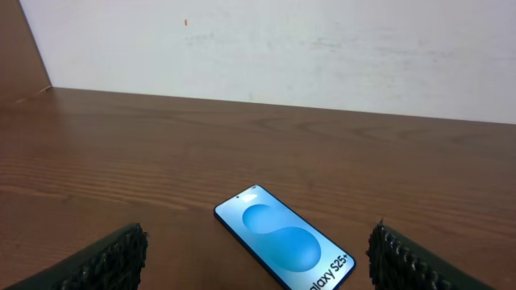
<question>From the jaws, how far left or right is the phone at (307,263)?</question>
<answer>0.048 m to the right.</answer>
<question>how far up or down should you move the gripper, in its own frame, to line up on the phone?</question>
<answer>0.148 m down.</answer>
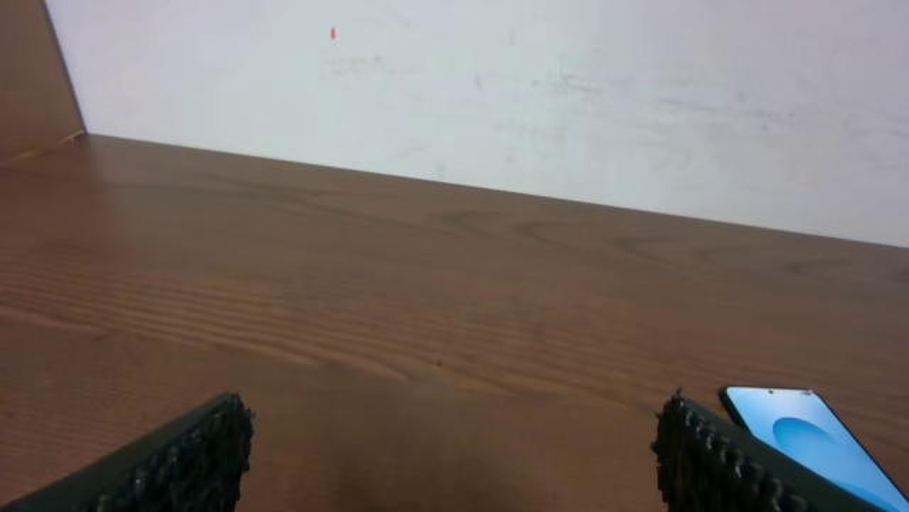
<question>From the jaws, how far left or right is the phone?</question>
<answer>0.229 m to the right.</answer>
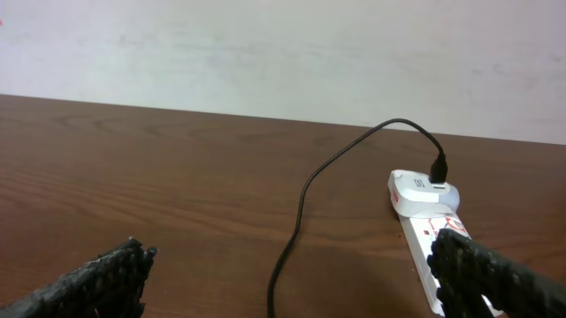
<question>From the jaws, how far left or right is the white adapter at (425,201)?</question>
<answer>0.158 m to the right.</answer>
